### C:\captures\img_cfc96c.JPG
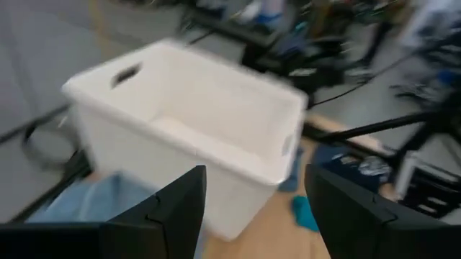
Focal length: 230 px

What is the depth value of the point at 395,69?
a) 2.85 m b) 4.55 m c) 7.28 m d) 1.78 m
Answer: b)
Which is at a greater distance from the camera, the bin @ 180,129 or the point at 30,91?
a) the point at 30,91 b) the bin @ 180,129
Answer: a)
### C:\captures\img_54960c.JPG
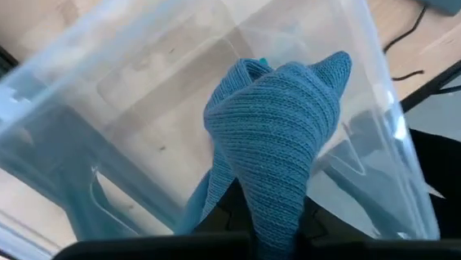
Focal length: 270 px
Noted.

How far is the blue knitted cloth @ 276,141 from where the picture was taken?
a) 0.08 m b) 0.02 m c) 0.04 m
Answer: a)
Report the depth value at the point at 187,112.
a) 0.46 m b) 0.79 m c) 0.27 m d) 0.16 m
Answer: c)
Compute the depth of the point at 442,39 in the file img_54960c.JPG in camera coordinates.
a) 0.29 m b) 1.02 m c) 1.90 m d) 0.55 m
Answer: a)
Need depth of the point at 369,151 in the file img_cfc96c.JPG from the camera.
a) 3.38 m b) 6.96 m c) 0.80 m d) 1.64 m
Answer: c)
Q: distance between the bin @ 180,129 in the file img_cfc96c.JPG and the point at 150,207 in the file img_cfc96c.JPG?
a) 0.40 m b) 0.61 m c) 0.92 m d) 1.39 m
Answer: b)
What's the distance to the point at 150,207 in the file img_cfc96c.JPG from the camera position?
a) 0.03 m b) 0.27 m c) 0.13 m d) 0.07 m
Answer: d)
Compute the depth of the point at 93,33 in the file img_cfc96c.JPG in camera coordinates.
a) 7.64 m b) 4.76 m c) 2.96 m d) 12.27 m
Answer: c)
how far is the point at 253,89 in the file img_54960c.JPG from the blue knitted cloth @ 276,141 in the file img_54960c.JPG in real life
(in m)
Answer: 0.02 m
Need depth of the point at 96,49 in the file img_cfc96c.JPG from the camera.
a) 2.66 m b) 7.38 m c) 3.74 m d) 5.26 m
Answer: a)
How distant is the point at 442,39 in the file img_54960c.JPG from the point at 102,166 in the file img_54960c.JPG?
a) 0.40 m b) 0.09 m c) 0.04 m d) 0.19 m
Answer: a)
